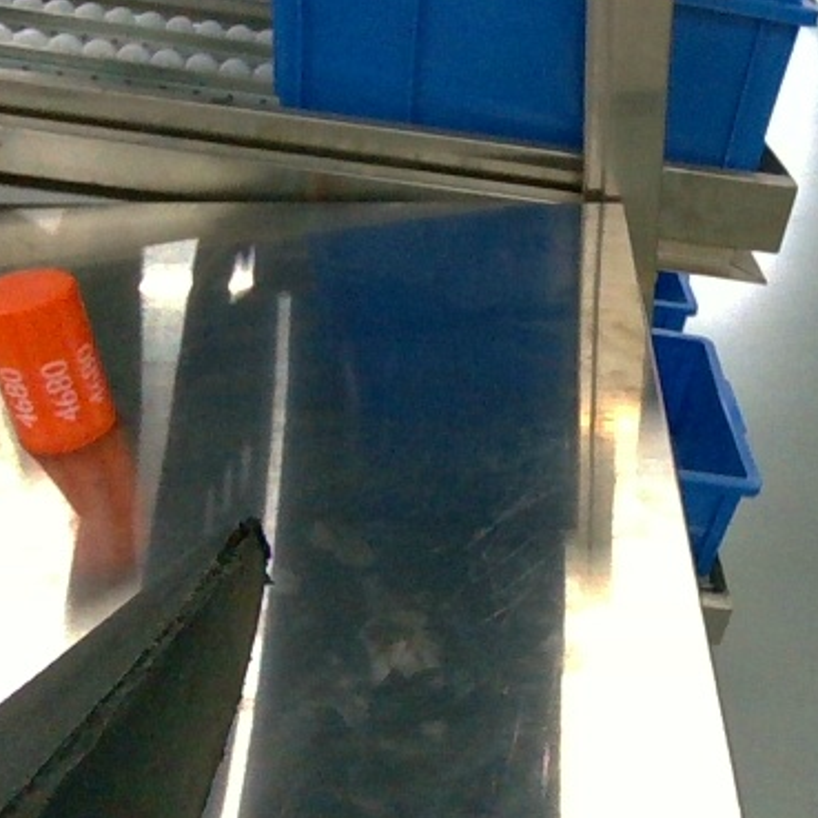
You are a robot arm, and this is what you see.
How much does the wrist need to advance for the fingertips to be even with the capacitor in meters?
approx. 0.282 m

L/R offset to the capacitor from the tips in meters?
0.251 m to the left

